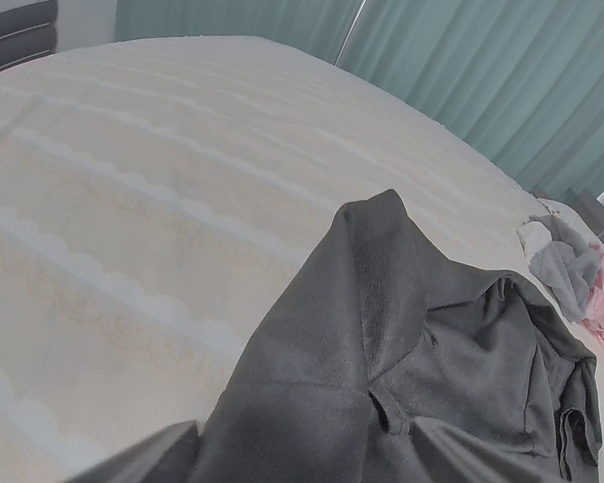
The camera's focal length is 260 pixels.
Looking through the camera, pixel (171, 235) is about 156 millimetres away.
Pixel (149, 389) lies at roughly 92 millimetres from the camera.
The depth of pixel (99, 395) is 82 millimetres.
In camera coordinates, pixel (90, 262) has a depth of 123 millimetres.
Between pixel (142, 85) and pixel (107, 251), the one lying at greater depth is pixel (142, 85).
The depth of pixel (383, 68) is 1252 millimetres.
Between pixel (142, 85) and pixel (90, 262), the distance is 306 millimetres.
